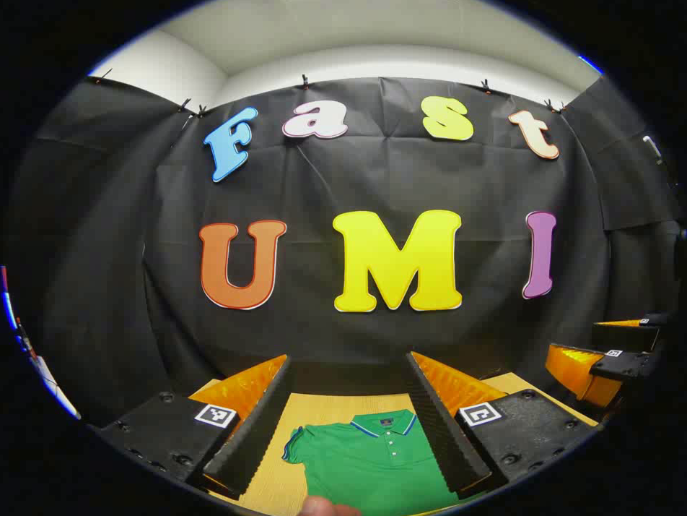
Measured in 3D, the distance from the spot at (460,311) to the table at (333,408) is 0.478 m.
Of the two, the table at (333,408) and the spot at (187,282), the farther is the spot at (187,282).
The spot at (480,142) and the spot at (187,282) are 1.110 m apart.
